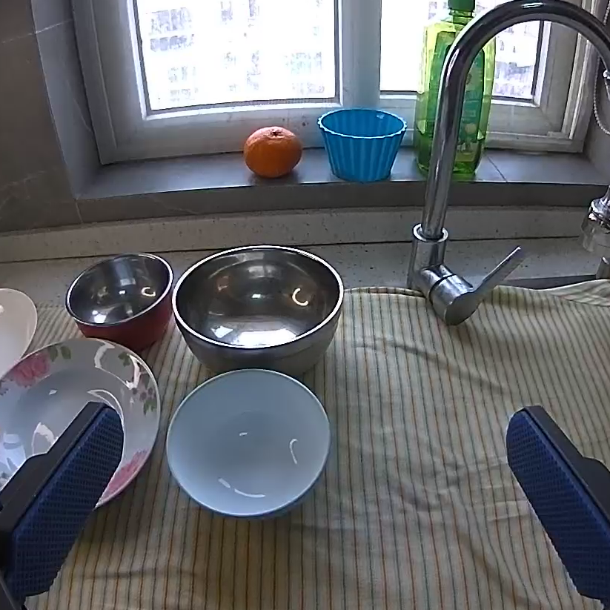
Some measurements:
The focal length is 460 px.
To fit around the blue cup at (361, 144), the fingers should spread 9cm.
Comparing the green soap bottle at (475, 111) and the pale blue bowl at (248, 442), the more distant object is the green soap bottle.
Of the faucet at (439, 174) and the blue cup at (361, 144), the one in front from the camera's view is the faucet.
